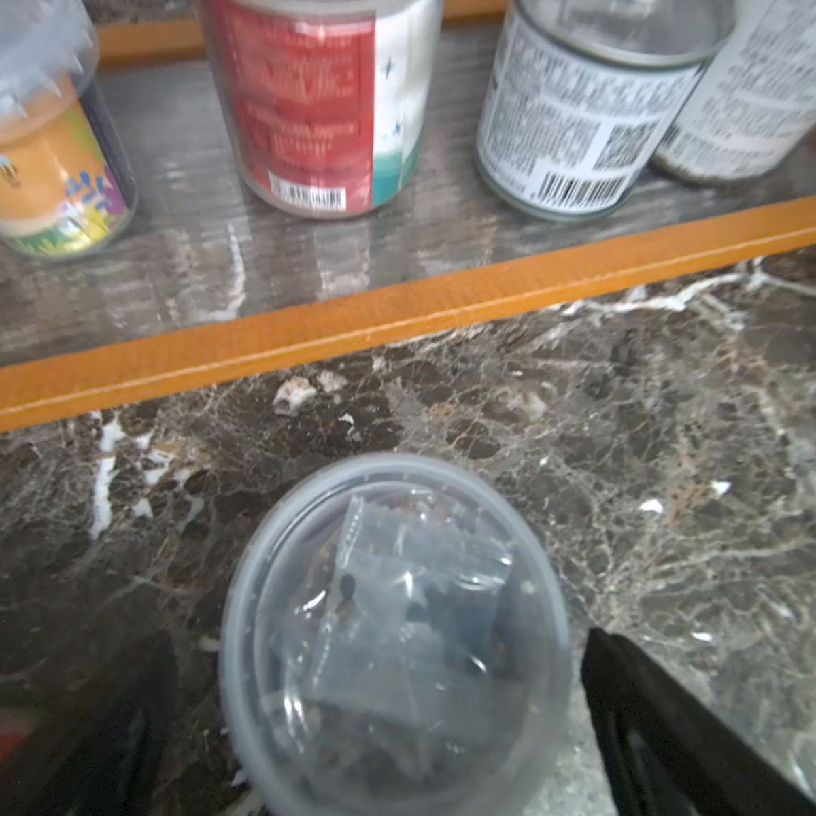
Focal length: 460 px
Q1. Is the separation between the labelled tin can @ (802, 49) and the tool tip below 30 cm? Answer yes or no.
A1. yes

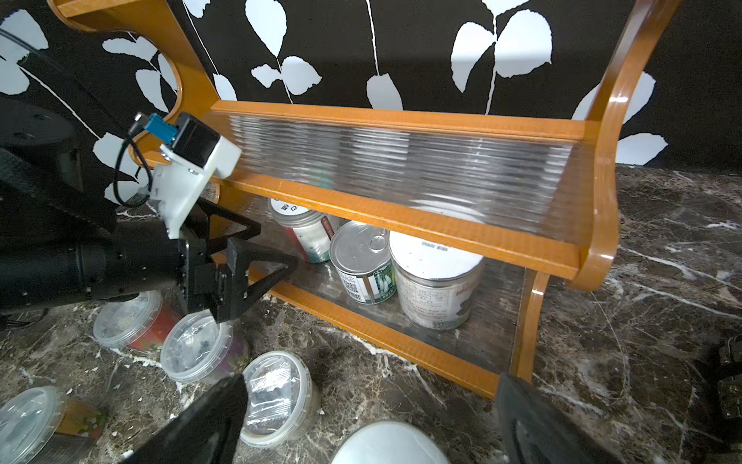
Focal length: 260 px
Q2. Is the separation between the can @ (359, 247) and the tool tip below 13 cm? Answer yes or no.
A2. no

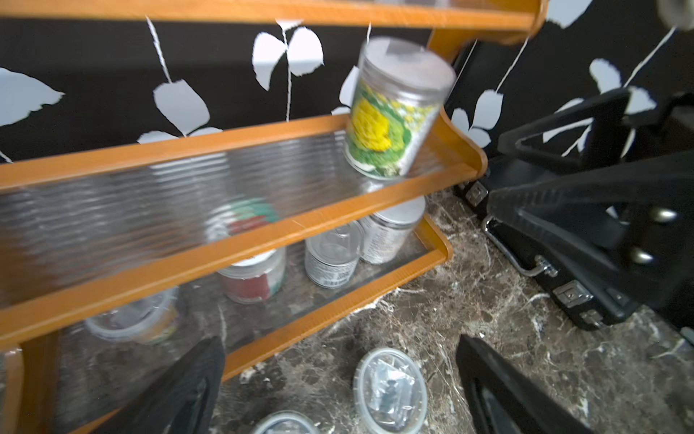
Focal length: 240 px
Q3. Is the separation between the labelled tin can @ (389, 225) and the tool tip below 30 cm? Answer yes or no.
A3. yes

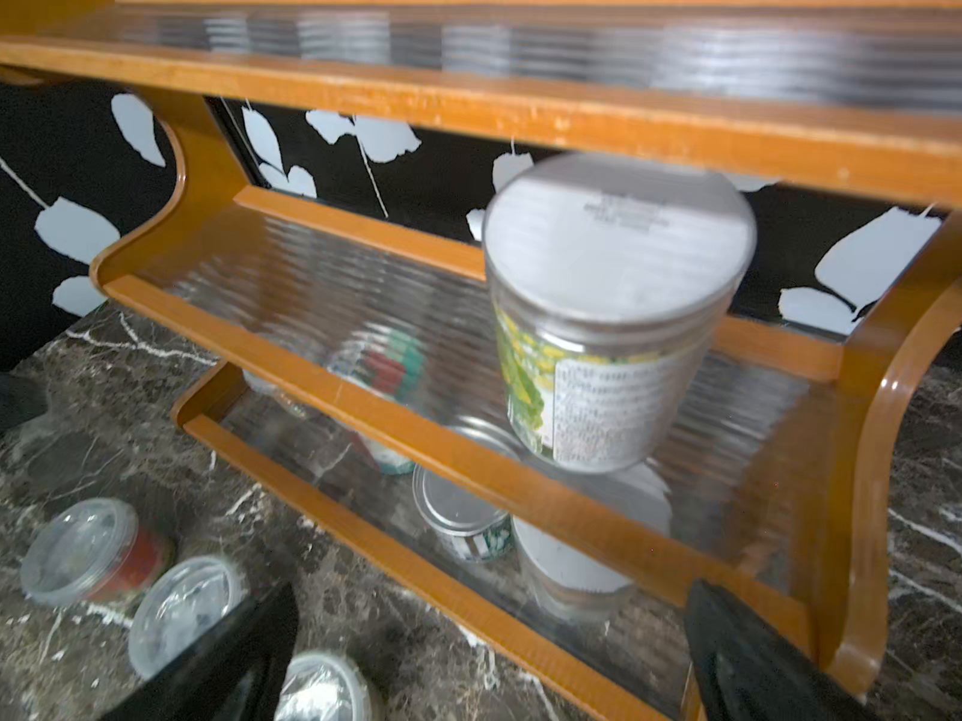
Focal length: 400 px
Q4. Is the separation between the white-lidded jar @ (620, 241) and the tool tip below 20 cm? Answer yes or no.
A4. yes

